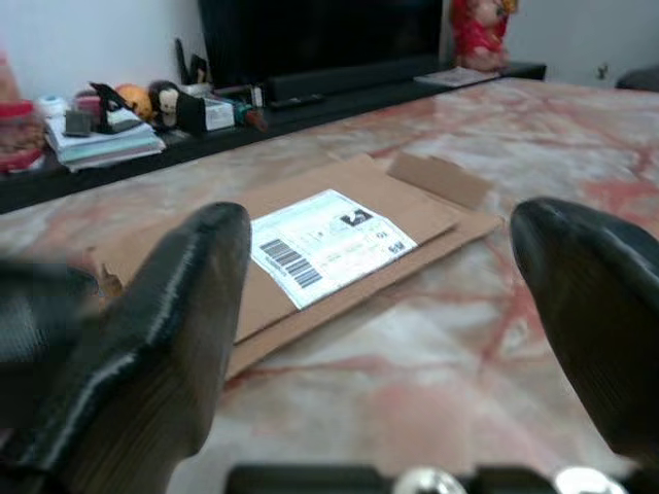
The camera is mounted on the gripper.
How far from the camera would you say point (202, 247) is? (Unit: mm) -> About 70 millimetres.
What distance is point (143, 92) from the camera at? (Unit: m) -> Somewhere near 1.26 metres.
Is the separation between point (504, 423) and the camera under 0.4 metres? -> Yes.
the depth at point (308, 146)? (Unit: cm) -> 50 centimetres.
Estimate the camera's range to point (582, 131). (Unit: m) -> 0.49 metres or so.
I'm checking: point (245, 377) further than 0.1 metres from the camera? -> Yes.
